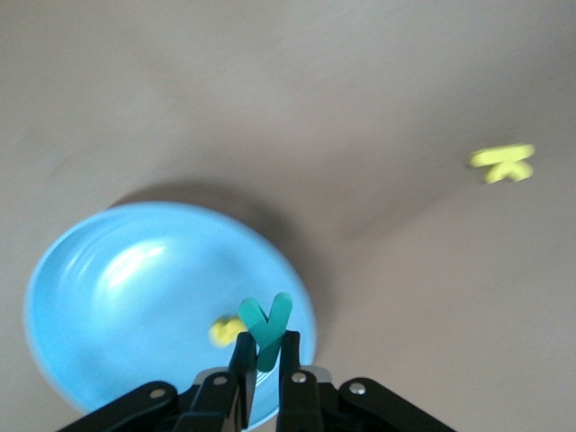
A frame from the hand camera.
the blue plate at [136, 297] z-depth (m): 0.251
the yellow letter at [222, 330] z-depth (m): 0.254
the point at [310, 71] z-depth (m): 0.205
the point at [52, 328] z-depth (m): 0.245
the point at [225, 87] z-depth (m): 0.208
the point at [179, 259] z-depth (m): 0.240
